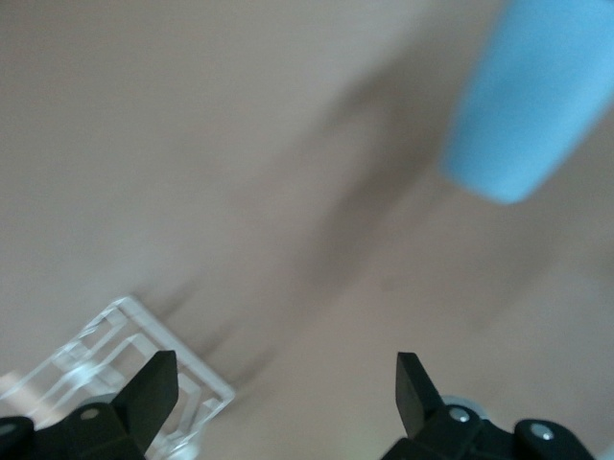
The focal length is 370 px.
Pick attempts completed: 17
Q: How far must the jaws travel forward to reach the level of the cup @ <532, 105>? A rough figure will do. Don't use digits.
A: six centimetres
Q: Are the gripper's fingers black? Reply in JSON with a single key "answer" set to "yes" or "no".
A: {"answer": "yes"}
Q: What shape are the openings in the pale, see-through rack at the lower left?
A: The openings are angular, with straight sides.
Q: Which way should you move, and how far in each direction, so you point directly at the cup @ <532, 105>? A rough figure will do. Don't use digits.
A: fourteen centimetres to the right; thirteen centimetres up
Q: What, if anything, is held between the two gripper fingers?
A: The gripper is not holding anything between its fingers.
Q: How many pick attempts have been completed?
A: 17 pick attempts
